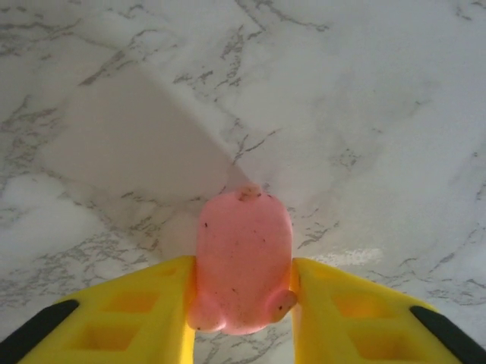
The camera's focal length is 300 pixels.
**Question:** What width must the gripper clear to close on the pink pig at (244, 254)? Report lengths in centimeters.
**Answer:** approx. 2.7 centimeters

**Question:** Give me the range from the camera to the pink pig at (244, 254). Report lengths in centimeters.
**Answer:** approx. 8.0 centimeters

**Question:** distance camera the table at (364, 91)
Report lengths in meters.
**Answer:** approx. 0.101 meters

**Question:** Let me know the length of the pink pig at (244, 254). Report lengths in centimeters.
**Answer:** approx. 4.2 centimeters

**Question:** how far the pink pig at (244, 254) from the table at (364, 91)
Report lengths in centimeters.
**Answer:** approx. 6.8 centimeters

